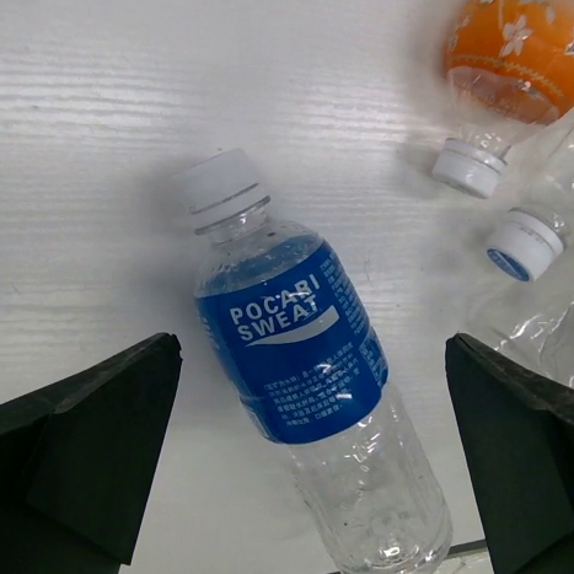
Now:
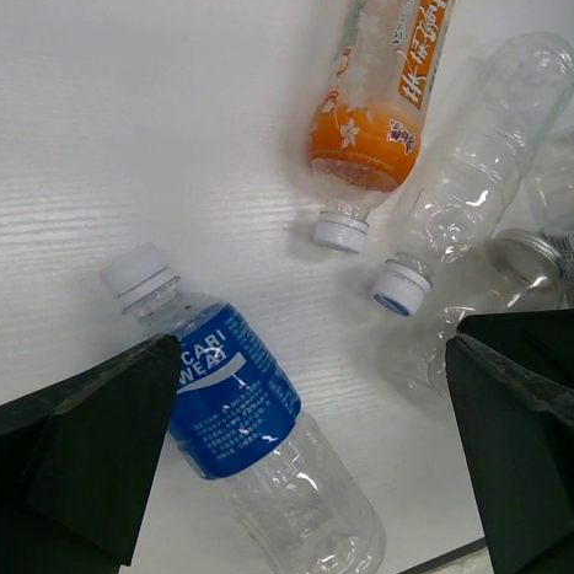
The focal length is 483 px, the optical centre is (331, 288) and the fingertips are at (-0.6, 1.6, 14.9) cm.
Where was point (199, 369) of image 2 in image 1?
[283, 321]
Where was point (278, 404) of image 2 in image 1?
[367, 374]
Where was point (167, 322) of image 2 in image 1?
[246, 251]
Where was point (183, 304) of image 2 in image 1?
[267, 230]
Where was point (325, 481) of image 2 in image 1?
[401, 463]
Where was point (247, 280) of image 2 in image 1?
[342, 210]
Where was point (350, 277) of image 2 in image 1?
[460, 222]
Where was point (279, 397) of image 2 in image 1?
[369, 365]
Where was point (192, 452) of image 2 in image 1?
[258, 411]
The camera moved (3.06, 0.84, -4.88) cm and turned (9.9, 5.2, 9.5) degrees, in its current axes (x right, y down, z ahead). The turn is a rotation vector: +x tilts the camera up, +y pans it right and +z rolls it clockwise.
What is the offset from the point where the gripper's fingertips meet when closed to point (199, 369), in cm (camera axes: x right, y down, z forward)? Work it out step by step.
Same point in image 1: (283, 321)
Lens distortion: small
Without the rotation = (283, 321) rotated by (-9.9, -5.2, -9.5) degrees = (250, 419)
Shift in x = 250 - 199 = 51 px
Pixels from centre = 250 - 331 = -81 px
Depth = (focal length * move right - pixels from centre * move ahead) / shift = (483 * 3.06 - (-81) * (-4.88)) / 51 = (1477.98 - 395.28) / 51 = 1082.7 / 51 = 21.2 cm
Right of the camera = (x - centre x) * depth / focal length = (199 - 331) * 21.2 / 483 = -5.8 cm
Down from the camera = (y - centre y) * depth / focal length = (369 - 288) * 21.2 / 483 = 3.6 cm
Offset = (right, down, depth) - fingertips = (-5.8, 3.6, 21.2) - (-0.6, 1.6, 14.9) = (-5.2, 2.0, 6.3) cm
Would the fingertips close on that exact spot? no
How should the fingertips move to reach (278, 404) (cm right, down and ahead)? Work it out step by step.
Same point in image 1: (367, 374)
Lens distortion: small
Without the rotation = (367, 374) rotated by (-9.9, -5.2, -9.5) degrees = (345, 459)
Shift in x = 345 - 278 = 67 px
Pixels from centre = 345 - 331 = 14 px
Depth = (focal length * move right - pixels from centre * move ahead) / shift = (483 * 3.06 - 14 * (-4.88)) / 67 = (1477.98 - (-68.32)) / 67 = 1546.3 / 67 = 23.1 cm
Right of the camera = (x - centre x) * depth / focal length = (278 - 331) * 23.1 / 483 = -2.5 cm
Down from the camera = (y - centre y) * depth / focal length = (404 - 288) * 23.1 / 483 = 5.5 cm
Offset = (right, down, depth) - fingertips = (-2.5, 5.5, 23.1) - (-0.6, 1.6, 14.9) = (-1.9, 3.9, 8.2) cm
Would the fingertips close on that exact spot? no
